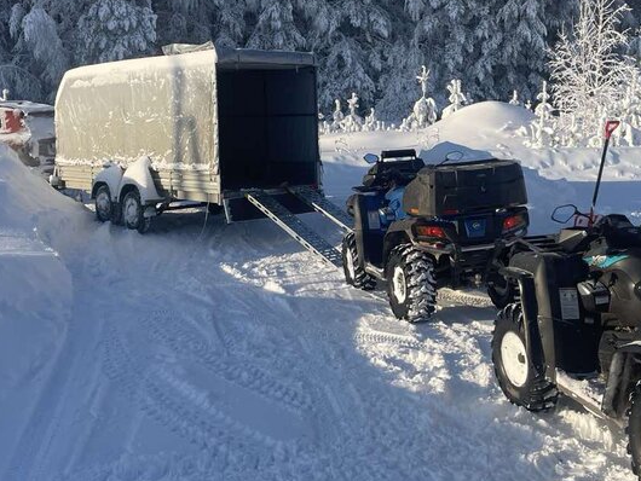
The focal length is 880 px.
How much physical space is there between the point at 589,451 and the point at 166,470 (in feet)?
8.18

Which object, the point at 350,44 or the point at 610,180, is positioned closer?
the point at 610,180

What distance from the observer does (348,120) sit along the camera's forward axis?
951 inches

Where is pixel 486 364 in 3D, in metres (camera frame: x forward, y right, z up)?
(6.87, 1.30, -0.97)

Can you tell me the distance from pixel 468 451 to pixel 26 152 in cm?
1324

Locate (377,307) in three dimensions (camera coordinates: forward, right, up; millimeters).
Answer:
(8865, 583, -671)

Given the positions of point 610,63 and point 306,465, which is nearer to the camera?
point 306,465

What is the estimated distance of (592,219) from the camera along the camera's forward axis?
632 cm

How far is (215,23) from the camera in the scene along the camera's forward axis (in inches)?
1427

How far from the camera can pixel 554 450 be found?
5.30 m

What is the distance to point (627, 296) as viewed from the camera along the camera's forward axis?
5153 mm

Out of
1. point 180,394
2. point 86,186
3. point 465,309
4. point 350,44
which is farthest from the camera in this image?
point 350,44

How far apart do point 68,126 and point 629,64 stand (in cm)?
1694

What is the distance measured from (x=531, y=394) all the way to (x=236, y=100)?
9.69 metres

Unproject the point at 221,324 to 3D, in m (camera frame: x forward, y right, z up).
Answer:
(8.27, -0.91, -0.77)

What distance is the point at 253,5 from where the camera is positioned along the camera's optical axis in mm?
35664

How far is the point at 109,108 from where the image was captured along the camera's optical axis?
13737 mm

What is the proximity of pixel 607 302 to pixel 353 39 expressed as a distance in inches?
1251

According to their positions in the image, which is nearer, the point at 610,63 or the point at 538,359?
the point at 538,359

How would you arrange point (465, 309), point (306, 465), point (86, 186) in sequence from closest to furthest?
point (306, 465) < point (465, 309) < point (86, 186)

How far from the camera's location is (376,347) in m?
7.42

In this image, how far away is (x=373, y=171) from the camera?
10.2 m

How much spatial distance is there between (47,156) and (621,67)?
13.8m
